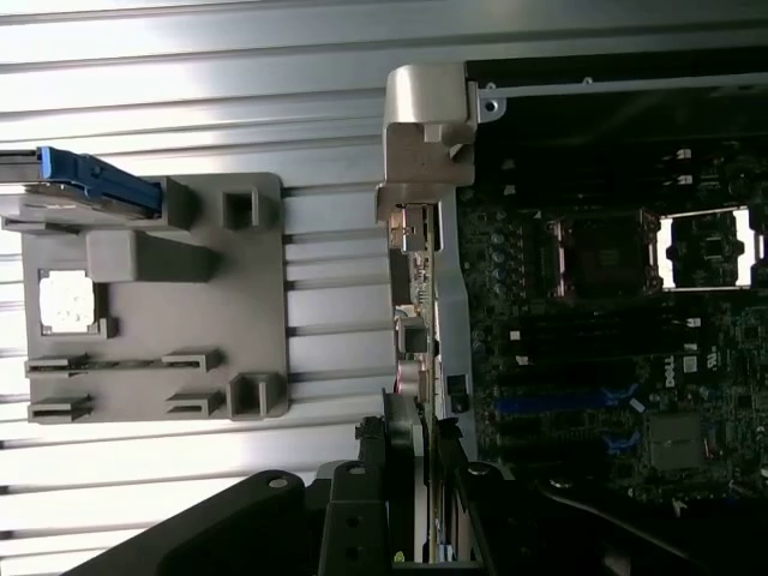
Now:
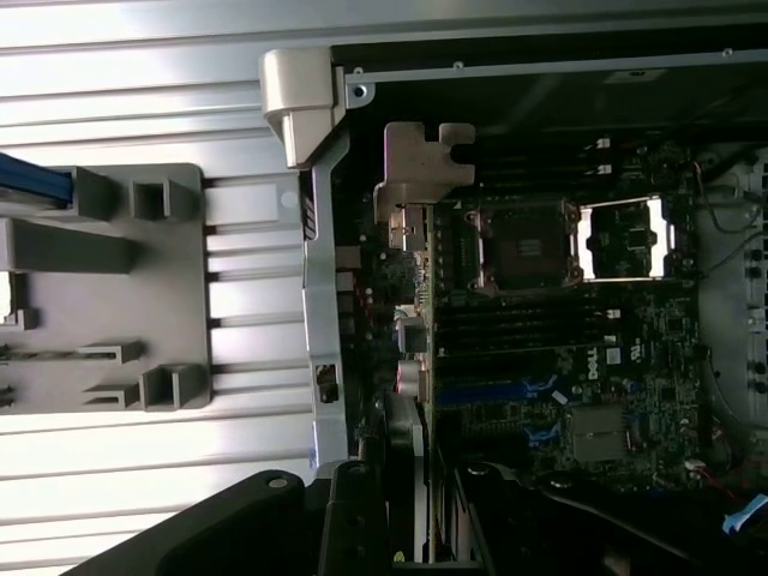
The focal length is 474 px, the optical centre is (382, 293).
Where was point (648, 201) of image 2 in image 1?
[735, 211]
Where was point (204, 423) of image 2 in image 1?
[282, 431]
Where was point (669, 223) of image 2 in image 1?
[757, 233]
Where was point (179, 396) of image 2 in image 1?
[265, 405]
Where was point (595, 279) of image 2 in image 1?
[676, 288]
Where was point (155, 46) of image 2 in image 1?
[236, 57]
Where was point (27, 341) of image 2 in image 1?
[106, 350]
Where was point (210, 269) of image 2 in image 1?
[288, 278]
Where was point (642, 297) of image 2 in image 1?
[719, 305]
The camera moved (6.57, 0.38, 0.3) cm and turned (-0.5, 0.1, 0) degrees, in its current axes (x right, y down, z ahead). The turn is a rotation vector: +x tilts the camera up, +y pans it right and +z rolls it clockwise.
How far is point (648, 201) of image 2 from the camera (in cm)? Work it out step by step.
Match in image 1: (735, 211)
Lens distortion: small
Corrected for the turn = (735, 211) rotated by (0.5, -0.1, 0) degrees = (734, 207)
Shift in x = 734 − 648 = 86 px
Pixels from centre = 734 − 382 = 352 px
Depth = (focal length × move right − pixels from centre × move ahead) ÷ shift = (474 × 6.57 − 352 × 0.3) ÷ 86 = (3114.18 − 105.6) ÷ 86 = 3008.58 ÷ 86 = 35.0 cm
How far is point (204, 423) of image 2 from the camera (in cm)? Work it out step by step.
Match in image 1: (282, 431)
Lens distortion: small
Corrected for the turn = (282, 431) rotated by (0.5, -0.1, 0) degrees = (281, 427)
Shift in x = 281 − 204 = 77 px
Pixels from centre = 281 − 382 = -101 px
Depth = (focal length × move right − pixels from centre × move ahead) ÷ shift = (474 × 6.57 − (-101) × 0.3) ÷ 77 = (3114.18 − (-30.3)) ÷ 77 = 3144.48 ÷ 77 = 40.8 cm
